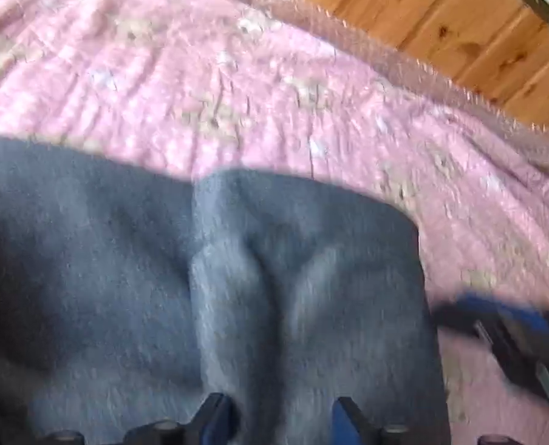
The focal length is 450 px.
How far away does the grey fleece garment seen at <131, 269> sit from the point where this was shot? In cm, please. 19.9
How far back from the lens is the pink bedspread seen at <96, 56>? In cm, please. 31.6
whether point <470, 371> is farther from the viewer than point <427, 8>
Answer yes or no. no
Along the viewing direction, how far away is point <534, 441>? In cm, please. 28.5
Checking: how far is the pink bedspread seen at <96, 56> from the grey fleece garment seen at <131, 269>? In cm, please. 20.5
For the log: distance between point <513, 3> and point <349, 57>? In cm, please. 22.1
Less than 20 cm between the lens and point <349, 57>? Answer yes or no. no
